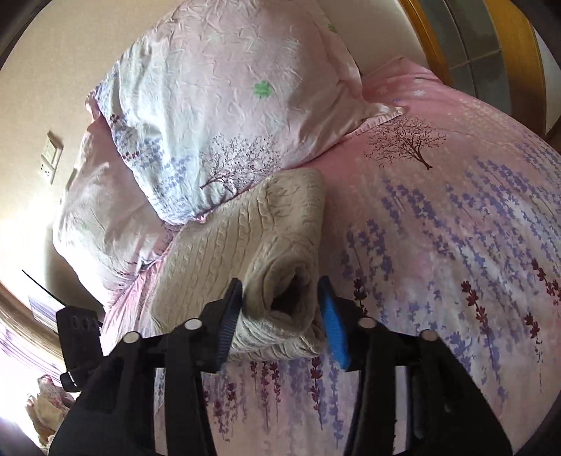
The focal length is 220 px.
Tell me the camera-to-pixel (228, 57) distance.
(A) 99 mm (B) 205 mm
B
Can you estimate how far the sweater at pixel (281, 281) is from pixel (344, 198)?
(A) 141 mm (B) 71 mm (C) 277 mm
A
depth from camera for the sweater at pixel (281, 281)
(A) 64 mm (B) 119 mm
B
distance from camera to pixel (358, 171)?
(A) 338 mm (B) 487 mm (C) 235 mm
C
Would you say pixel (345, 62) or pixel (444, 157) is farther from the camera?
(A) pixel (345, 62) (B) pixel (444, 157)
A
